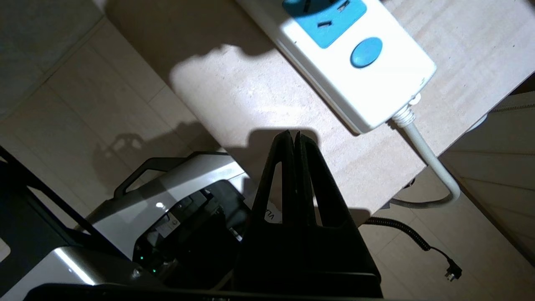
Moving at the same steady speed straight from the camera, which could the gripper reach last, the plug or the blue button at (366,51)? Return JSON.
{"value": "the plug"}
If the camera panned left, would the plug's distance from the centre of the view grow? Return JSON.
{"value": "yes"}
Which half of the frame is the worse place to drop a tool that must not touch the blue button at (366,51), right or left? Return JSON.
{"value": "right"}
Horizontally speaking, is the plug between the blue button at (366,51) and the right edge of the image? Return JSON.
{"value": "yes"}
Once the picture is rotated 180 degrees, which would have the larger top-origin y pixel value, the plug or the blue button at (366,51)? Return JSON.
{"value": "the blue button"}
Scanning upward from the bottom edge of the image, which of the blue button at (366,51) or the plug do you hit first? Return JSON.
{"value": "the plug"}
